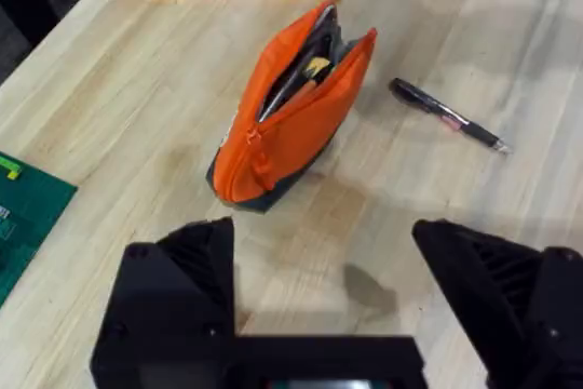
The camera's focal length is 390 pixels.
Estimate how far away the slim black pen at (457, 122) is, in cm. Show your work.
Actual size ~ 14.2 cm
Endpoints: (391, 83), (508, 152)
Size in pixels = sqrt((508 - 391)**2 + (152 - 83)**2) = 136 px
Distance = focal length * actual size / size in pixels = 390 * 14.2 / 136 = 40.7 cm
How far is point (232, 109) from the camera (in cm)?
45.8
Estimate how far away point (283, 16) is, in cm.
50.4
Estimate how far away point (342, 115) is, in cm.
37.9
